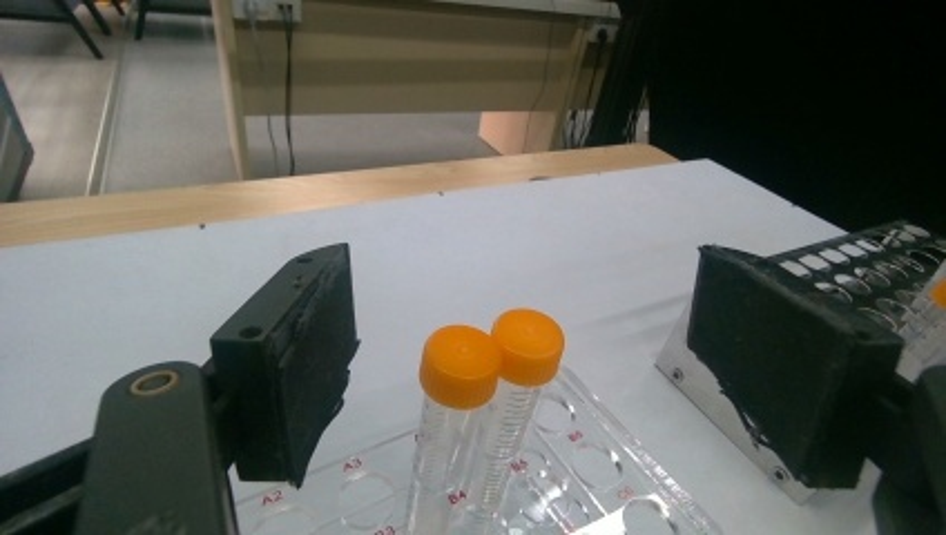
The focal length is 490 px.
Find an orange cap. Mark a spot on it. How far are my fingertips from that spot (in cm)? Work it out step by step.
Where the fingertips would meet: pixel (516, 295), depth ~ 11.2 cm
Orange cap: pixel (527, 331), depth ~ 13.5 cm
Forward = object depth - fingertip depth = 13.5 - 11.2 = 2.3 cm
Right of the fingertips ~ 0.5 cm
Down from the fingertips ~ 1.1 cm
Distance = sqrt(forward**2 + right**2 + down**2) = sqrt(2.3**2 + 0.5**2 + 1.1**2) = 2.6 cm
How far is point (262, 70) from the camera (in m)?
1.355
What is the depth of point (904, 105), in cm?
90.2
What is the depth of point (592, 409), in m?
0.180
